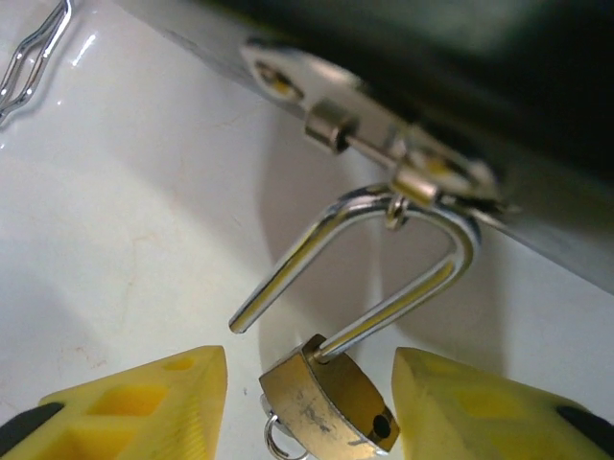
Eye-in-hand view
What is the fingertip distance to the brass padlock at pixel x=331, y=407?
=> 1.2 cm
